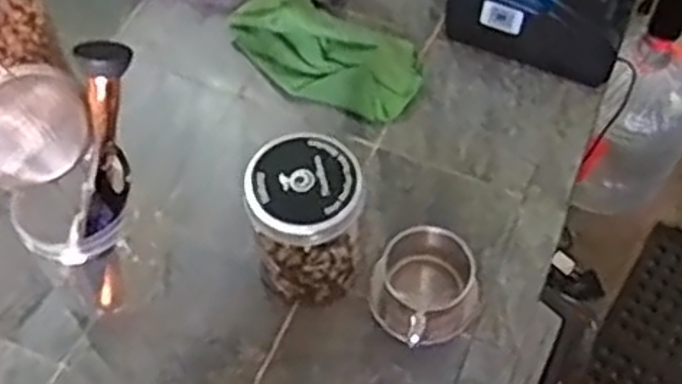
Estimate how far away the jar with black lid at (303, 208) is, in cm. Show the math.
Endpoints: (305, 132), (305, 304)
True span ≈ 13.9 cm
Apparent span = 304 - 132 = 172 px
Focal length ≈ 840 px
Depth = focal length × true span / apparent span = 840 × 13.9 / 172 = 67.9 cm
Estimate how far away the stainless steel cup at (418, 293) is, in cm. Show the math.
Endpoints: (424, 225), (424, 347)
True span ≈ 10.1 cm
Apparent span = 347 - 225 = 122 px
Depth = focal length × true span / apparent span = 840 × 10.1 / 122 = 69.5 cm
